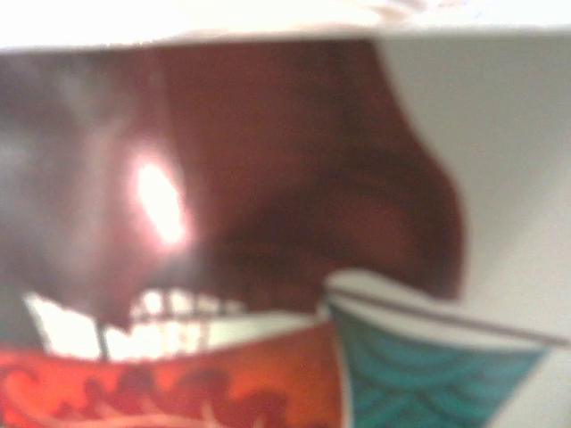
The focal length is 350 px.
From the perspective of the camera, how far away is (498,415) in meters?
0.053

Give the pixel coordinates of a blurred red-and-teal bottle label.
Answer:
[268,374]

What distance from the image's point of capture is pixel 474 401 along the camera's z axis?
0.192ft

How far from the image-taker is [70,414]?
5.7 centimetres

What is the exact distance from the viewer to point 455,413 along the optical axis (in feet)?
0.213

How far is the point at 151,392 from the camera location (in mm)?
73
